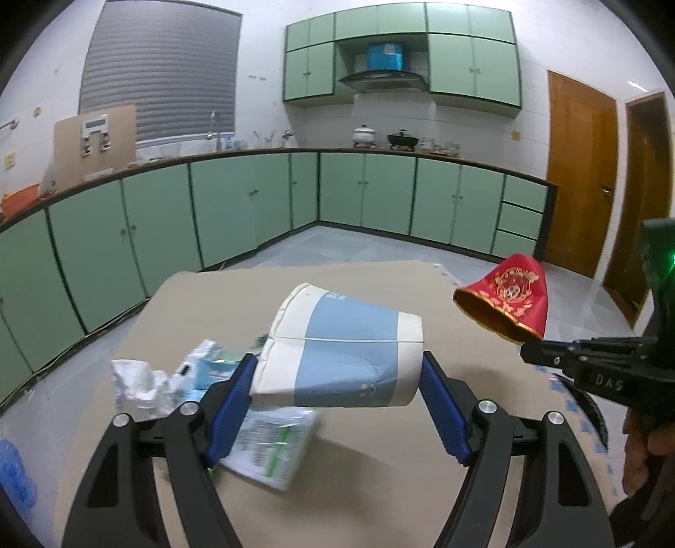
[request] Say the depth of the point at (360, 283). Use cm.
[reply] Approximately 43.6 centimeters.
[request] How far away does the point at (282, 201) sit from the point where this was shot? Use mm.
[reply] The point at (282, 201) sits about 1977 millimeters away.
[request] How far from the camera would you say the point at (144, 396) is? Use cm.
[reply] The depth is 14.9 centimeters.
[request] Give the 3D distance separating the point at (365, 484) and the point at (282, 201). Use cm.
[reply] They're about 206.0 centimeters apart.
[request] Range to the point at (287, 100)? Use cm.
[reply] Somewhere near 217.5 centimeters.
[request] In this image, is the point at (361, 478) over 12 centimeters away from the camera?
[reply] Yep
